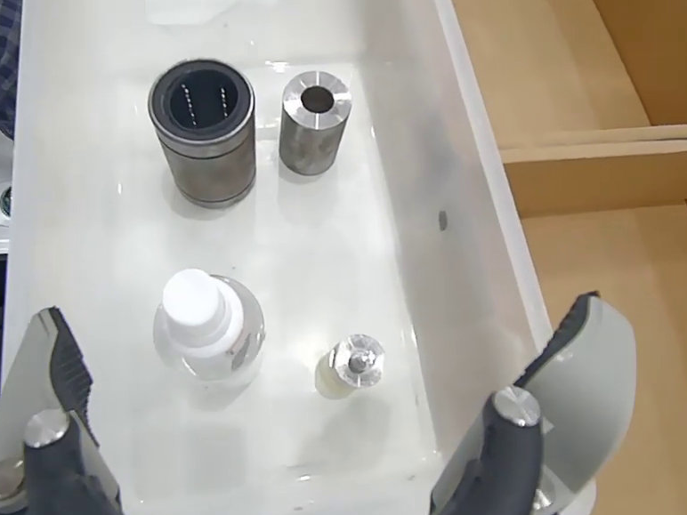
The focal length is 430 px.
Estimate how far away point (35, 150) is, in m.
0.165
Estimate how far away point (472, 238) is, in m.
0.188
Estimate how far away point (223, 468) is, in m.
0.228
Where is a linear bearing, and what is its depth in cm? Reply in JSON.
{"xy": [204, 131], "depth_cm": 20.1}
